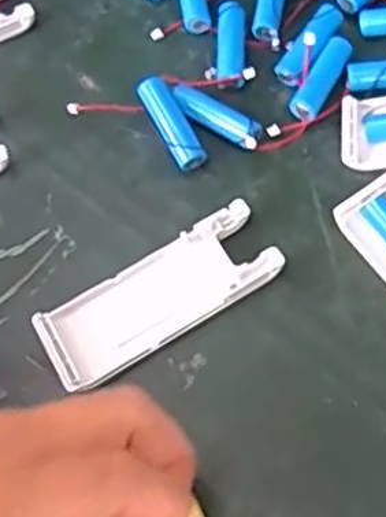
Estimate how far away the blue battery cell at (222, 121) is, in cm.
39.6
